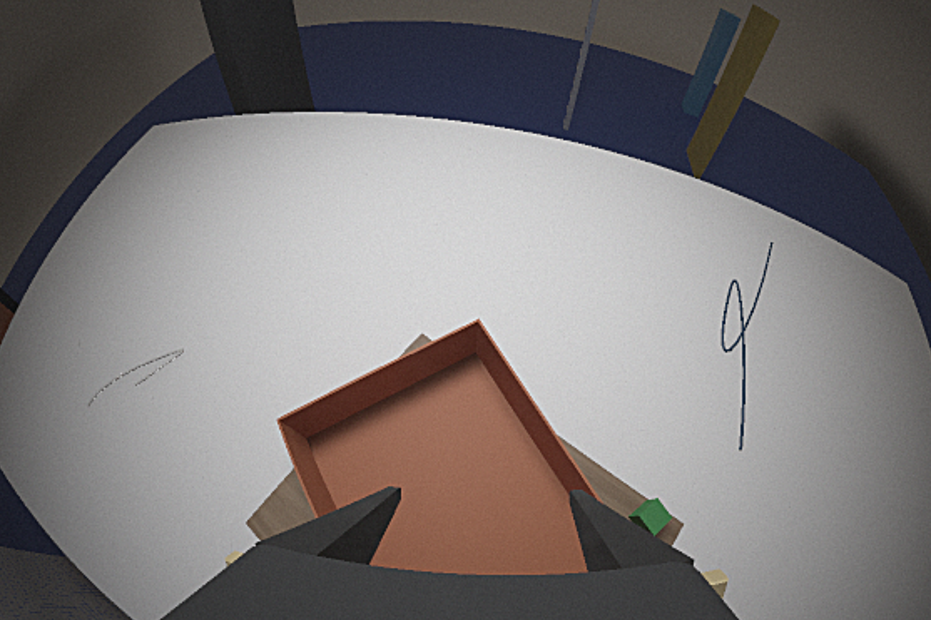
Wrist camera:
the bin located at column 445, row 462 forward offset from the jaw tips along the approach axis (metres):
0.168
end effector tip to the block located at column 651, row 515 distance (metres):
0.215
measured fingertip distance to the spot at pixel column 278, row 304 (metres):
0.352
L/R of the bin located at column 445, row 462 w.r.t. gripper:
left
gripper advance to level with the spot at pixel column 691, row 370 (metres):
0.242
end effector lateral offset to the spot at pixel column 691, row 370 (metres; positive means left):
-0.217
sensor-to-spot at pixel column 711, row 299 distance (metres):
0.445
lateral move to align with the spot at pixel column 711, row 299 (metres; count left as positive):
-0.275
